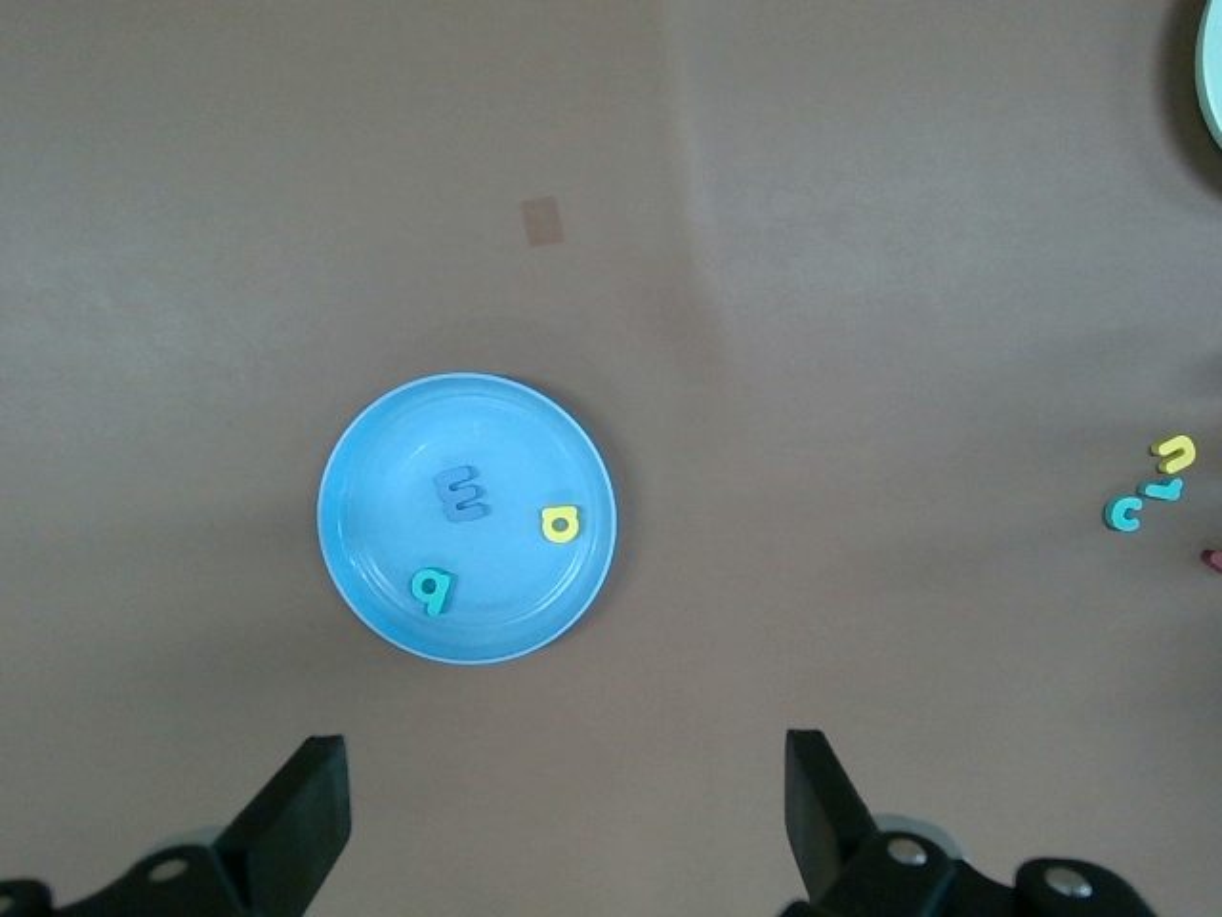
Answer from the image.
I want to know how far the blue plate at (468, 497) is from the camera. I need it in centimetres. Digits only.
Answer: 50.7
The blue plate at (468, 497) width? I need it in centimetres. Digits only.
Answer: 19.9
